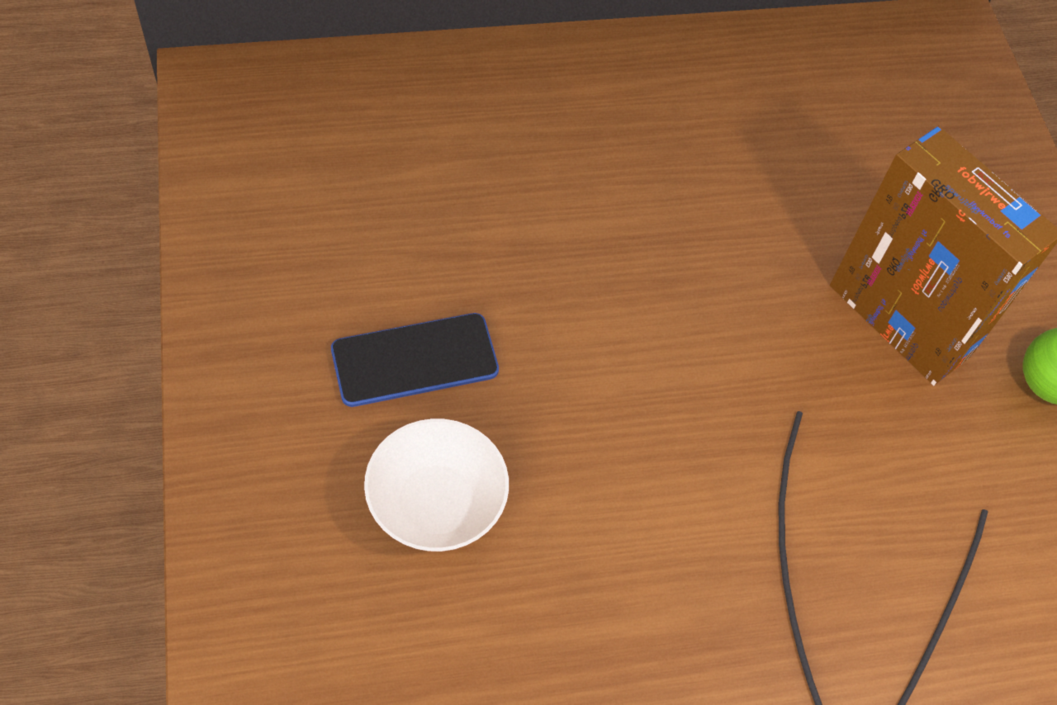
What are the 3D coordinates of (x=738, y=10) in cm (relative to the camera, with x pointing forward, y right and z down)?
(152.8, 25.7, -41.9)

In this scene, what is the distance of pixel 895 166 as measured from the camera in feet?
3.774

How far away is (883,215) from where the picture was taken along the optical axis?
3.937ft

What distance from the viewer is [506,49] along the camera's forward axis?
146.9cm

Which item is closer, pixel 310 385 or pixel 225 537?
pixel 225 537

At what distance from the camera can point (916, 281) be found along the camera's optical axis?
1213 mm

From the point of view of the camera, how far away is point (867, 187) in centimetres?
140.2

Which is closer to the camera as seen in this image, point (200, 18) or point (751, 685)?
point (751, 685)

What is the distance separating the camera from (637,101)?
1.443 meters

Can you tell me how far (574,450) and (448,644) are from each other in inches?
8.91

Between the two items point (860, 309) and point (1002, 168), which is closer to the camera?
point (860, 309)

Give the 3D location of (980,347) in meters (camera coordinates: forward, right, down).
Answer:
(1.306, 0.473, -0.006)

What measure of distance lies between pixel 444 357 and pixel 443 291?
84 millimetres

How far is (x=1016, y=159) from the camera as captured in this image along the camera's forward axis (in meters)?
1.439

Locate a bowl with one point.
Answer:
(436,484)

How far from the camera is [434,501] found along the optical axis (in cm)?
117.1

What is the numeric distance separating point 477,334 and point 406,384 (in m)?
0.091

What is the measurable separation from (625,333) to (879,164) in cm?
38.3
